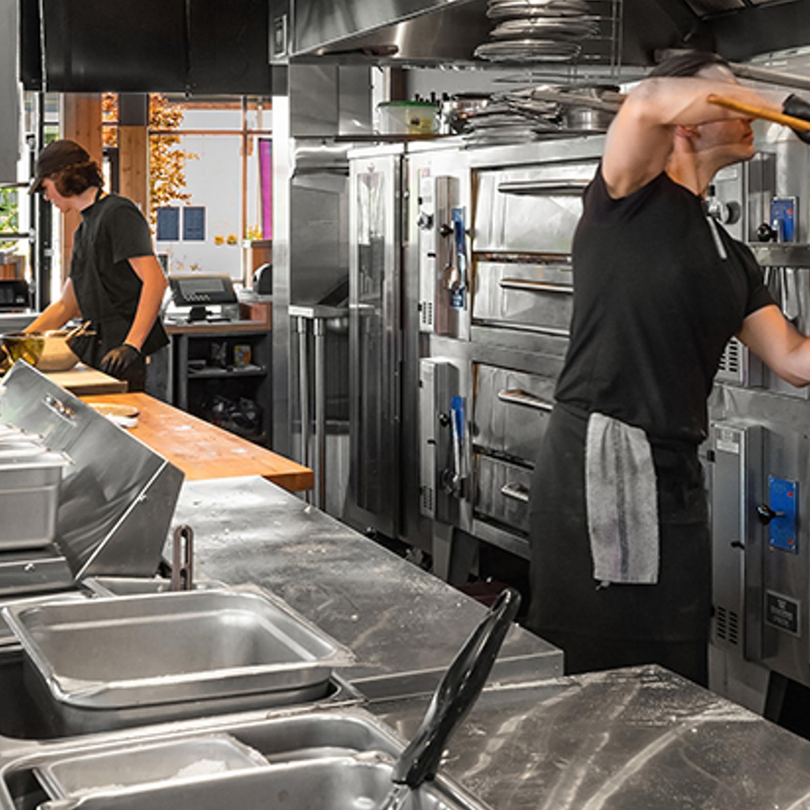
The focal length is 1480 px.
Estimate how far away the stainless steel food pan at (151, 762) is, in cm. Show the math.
Edge pixels: (41, 781), (252, 747)
Real size ≈ 20.3 cm
Size in pixels = √((252 - 41)² + (781 - 747)²) = 214 px
Distance from the camera = focal length × real size / size in pixels = 1480 × 20.3 / 214 = 140.4 cm
